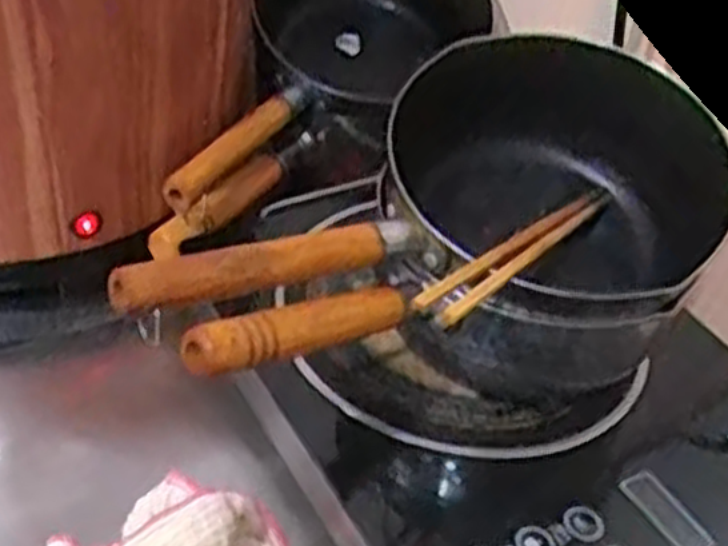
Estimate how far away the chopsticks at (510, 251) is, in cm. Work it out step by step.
Endpoints: (433, 319), (605, 190)
Physical span ≈ 11.2 cm
Apparent span = √((605 - 433)² + (319 - 190)²) = 215 px
Focal length ≈ 1000 px
Depth = focal length · physical span / apparent span = 1000 · 11.2 / 215 = 52.1 cm
